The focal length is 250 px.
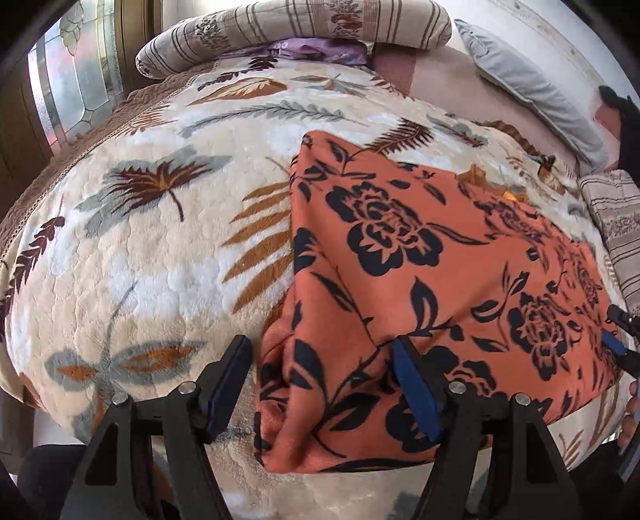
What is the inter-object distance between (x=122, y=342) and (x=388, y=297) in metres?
0.155

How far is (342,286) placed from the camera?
4.63 inches

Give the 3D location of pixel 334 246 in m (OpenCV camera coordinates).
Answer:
(0.008, -0.015, 0.129)

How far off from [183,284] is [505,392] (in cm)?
20.2

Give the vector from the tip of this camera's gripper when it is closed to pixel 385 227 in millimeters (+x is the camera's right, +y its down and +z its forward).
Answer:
(42, -64, 16)

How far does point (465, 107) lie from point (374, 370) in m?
0.653

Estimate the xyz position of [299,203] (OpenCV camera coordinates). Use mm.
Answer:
(-11, -41, 139)

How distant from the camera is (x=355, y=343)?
0.343 ft

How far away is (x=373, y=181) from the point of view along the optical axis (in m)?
0.173

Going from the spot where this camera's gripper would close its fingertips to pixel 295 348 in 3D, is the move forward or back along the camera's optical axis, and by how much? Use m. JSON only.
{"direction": "back", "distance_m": 0.035}

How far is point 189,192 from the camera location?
0.564ft

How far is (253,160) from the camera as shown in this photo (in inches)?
8.08

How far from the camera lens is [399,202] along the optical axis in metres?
0.167

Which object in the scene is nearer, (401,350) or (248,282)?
(401,350)

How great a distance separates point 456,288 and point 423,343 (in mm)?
44

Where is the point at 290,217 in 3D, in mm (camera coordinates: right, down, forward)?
(-20, -41, 170)

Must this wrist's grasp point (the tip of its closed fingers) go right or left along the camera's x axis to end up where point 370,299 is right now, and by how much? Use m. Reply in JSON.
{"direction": "right", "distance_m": 0.026}

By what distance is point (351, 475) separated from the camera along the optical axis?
0.316 ft

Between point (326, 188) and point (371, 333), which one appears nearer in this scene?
point (371, 333)

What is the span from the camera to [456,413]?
5.9 cm

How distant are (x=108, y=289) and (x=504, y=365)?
25.8cm

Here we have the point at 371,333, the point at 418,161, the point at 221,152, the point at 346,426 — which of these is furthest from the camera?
the point at 418,161

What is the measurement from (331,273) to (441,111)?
0.556 meters

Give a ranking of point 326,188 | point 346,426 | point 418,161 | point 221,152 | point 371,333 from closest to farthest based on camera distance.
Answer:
point 346,426 < point 371,333 < point 326,188 < point 221,152 < point 418,161

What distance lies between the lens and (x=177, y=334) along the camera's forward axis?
0.115m

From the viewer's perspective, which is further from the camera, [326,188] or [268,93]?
[268,93]

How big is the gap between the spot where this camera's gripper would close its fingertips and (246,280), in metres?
0.052
